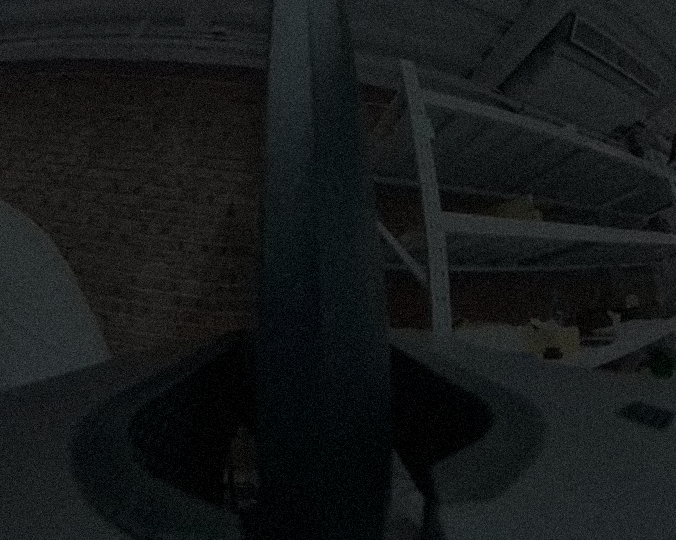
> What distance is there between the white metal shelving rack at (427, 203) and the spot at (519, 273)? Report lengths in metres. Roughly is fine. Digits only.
1.2
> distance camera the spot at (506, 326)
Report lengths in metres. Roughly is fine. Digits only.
1.0
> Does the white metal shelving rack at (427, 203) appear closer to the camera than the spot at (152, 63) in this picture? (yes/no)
yes
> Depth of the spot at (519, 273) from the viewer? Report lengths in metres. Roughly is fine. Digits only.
1.6
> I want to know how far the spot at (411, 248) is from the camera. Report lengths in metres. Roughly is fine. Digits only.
1.1
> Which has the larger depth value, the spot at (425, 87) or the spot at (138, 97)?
spot at (425, 87)
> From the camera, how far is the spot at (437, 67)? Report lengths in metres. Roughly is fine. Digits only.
1.8
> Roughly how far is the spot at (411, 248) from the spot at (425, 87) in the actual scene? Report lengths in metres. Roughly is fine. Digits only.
1.2
